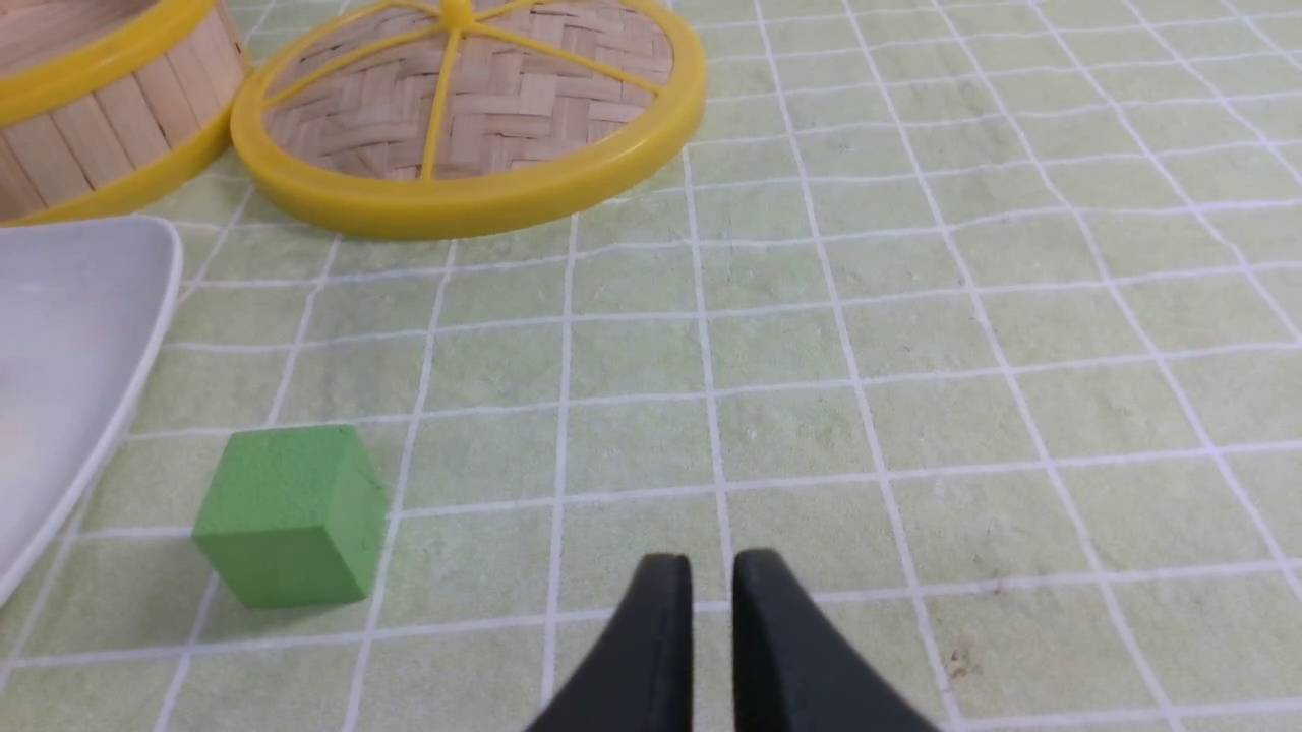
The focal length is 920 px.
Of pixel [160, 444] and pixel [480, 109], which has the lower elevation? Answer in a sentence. Pixel [160, 444] is lower.
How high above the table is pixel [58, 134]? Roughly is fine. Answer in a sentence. It's 0.04m up.
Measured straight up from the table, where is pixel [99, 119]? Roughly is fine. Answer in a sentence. Its height is 0.04m.
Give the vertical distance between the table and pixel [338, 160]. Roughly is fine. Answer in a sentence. Its height is 0.02m.
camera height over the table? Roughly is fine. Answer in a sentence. It's 0.21m up.
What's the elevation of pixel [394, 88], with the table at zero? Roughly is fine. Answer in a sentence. Its height is 0.03m.
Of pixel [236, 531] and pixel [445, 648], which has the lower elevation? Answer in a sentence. Pixel [445, 648] is lower.
